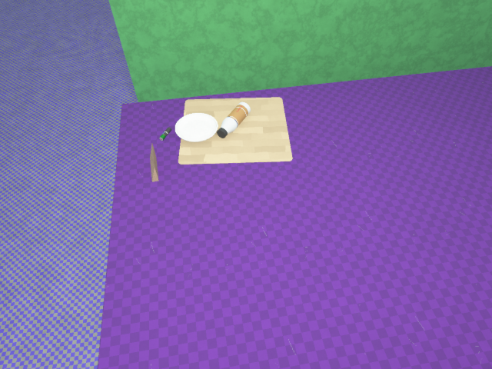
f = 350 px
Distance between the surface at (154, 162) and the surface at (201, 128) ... 22.6 cm
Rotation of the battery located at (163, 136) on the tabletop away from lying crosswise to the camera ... 67°
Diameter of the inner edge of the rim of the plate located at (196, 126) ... 12.4 cm
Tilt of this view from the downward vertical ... 40°
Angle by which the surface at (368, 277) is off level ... 0°
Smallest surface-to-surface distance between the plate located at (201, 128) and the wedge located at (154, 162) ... 9.1 cm
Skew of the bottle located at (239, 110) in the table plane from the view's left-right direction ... 61°
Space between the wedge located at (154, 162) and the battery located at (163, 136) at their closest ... 6.5 cm
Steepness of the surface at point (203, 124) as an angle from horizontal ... 2°
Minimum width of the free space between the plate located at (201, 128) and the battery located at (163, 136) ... 1.4 cm
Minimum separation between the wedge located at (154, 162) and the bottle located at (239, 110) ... 19.0 cm
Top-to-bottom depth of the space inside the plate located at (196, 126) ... 1.3 cm
